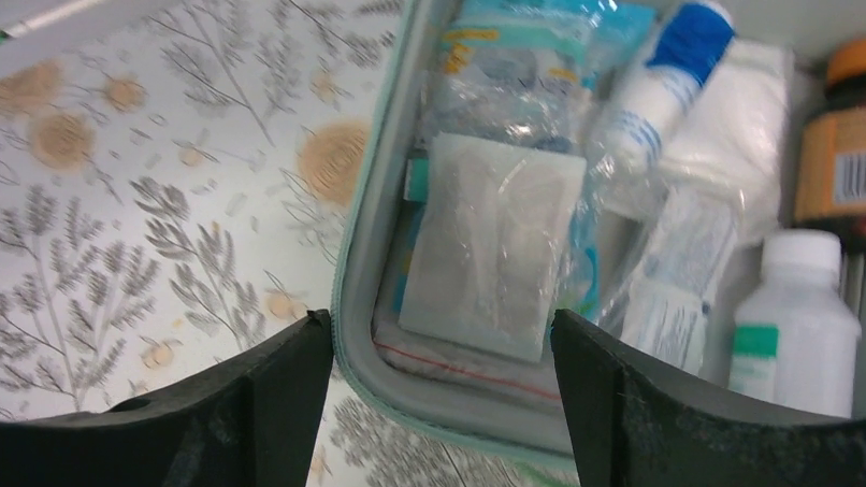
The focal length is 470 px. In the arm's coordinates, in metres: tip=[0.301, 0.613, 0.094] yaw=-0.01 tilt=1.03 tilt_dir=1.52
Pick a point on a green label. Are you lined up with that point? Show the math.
Green label: pixel (754, 338)
Going straight down, the gripper lands at: (436, 323)
Gap right in the picture: about 0.144 m
Gap up in the picture: about -0.007 m
Picture right, in the arm's axes = (cos(yaw), sin(yaw)) = (cos(-0.01), sin(-0.01)) = (1.000, -0.010)
Picture up, in the arm's axes = (-sin(yaw), cos(yaw)) = (0.010, 1.000)
Move = gap right * picture right + gap up * picture up = 0.144 * (1.000, -0.010) + (-0.007) * (0.010, 1.000) = (0.144, -0.008) m
Goal = tip + move = (0.301, 0.613) + (0.144, -0.008) = (0.445, 0.605) m
Length of the move = sqrt(0.144^2 + (-0.008)^2) = 0.144 m
Lined up (within 0.02 m)? 0.144 >= 0.02, so no
